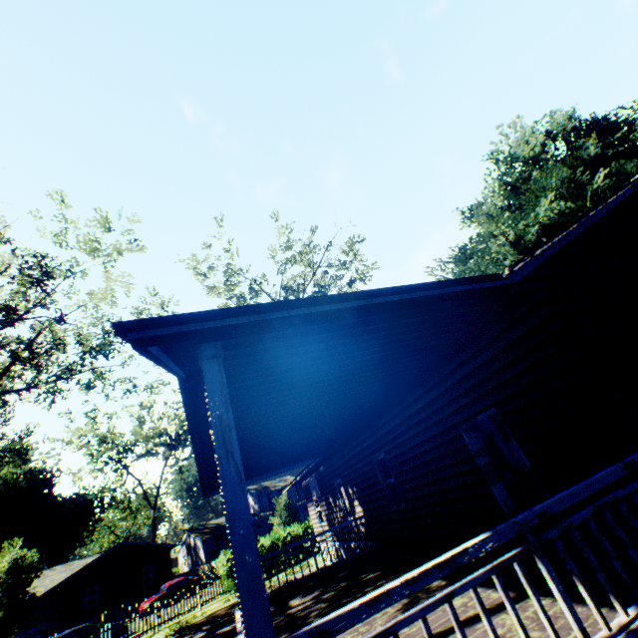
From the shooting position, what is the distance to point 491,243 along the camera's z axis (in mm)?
24297

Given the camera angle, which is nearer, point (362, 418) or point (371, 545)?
point (362, 418)

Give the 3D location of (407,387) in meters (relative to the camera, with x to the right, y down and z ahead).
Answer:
(2.16, 1.67, 7.81)

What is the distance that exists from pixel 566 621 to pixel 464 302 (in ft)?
11.9

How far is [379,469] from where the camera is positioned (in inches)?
428

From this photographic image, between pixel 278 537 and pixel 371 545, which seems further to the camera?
pixel 278 537

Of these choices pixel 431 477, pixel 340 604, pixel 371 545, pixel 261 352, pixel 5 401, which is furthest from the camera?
pixel 5 401

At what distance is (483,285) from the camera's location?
13.2 ft

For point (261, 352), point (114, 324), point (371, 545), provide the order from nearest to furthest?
point (114, 324), point (261, 352), point (371, 545)

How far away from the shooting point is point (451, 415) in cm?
716

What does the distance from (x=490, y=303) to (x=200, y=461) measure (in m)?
9.54

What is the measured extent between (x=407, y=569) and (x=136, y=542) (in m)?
40.6

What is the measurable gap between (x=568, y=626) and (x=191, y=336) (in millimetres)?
4679

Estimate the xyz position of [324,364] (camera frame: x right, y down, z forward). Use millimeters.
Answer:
(82, 680, 4781)

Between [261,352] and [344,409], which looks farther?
[344,409]

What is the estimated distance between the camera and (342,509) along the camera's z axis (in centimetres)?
1459

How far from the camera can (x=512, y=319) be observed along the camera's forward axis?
17.9 feet

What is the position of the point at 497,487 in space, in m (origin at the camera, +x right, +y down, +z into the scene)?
(3.57, 3.37, 6.36)

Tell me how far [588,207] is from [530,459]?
25.2 m

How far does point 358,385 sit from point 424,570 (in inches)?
148

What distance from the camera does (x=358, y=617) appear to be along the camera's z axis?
2367 millimetres

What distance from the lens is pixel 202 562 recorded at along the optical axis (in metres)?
45.3

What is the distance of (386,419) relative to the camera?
32.2 feet
